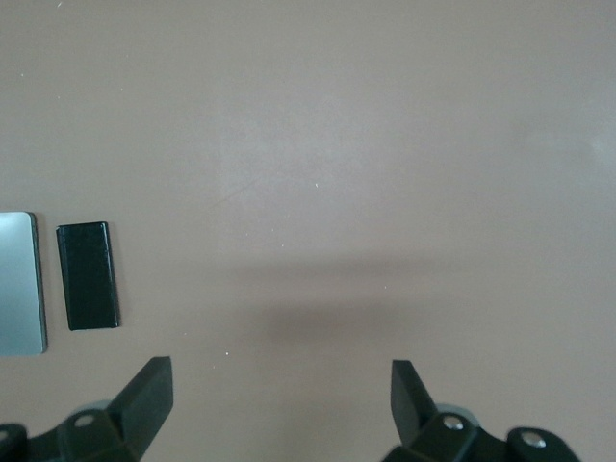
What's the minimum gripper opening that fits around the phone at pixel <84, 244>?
Maybe 3.0 inches.

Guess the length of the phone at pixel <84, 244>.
Around 6.1 inches long.

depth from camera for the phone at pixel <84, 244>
I'd estimate 21.0 inches.

